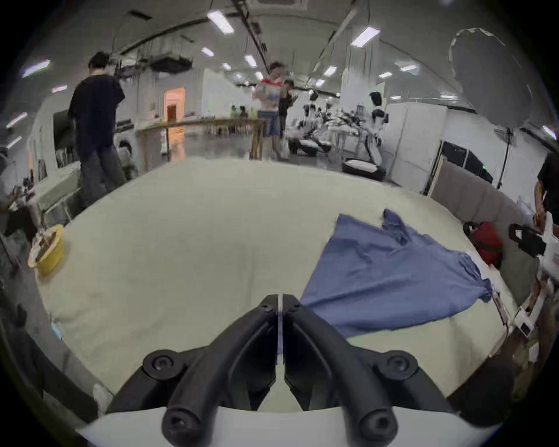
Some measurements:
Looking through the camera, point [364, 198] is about 0.689 meters away.
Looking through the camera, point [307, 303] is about 0.244 meters away.
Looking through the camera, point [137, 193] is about 0.522 meters away.
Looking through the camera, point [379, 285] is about 0.279 meters away.
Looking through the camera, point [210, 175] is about 0.734 meters away.
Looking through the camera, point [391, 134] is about 2.743 meters away.
